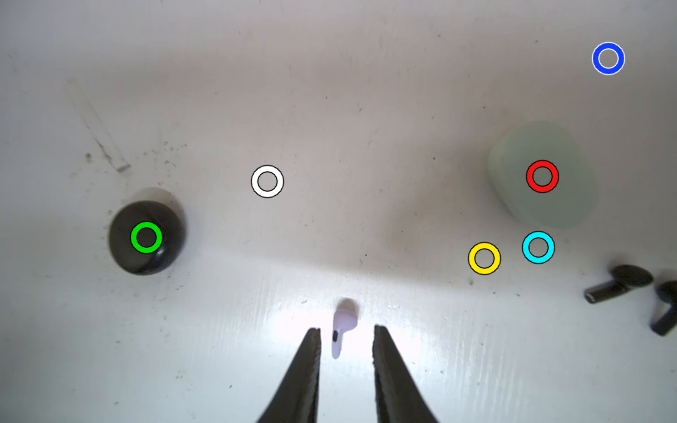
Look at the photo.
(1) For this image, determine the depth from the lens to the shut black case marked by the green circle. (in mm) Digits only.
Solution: 160
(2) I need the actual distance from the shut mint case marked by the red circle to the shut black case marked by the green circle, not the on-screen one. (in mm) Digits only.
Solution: 247
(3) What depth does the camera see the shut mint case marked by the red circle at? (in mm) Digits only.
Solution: 130
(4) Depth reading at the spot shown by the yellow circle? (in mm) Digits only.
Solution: 156
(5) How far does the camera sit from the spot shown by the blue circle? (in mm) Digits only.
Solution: 150
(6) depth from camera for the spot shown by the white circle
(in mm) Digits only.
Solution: 172
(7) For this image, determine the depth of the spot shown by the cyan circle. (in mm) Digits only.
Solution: 152
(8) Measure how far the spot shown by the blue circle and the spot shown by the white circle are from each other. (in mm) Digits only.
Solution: 234
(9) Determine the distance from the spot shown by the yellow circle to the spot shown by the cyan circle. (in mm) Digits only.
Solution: 34
